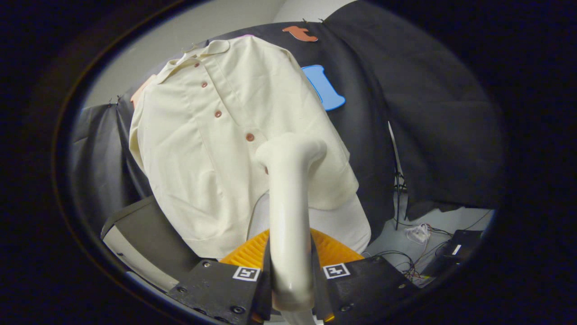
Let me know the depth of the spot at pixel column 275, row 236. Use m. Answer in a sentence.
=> It's roughly 0.108 m from the lens.
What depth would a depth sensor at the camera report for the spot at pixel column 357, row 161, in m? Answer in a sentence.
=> It's 0.674 m away.
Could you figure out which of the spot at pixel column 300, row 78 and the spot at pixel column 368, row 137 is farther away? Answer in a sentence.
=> The spot at pixel column 368, row 137, it's more distant.
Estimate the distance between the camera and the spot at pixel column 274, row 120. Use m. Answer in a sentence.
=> It's 0.254 m away.
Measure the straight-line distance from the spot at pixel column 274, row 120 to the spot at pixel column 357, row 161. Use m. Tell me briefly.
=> approx 0.552 m
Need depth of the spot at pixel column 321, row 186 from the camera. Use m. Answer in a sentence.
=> It's roughly 0.254 m from the lens.
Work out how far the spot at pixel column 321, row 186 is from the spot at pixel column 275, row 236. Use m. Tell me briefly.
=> Looks like 0.162 m.
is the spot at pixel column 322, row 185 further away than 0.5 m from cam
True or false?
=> false
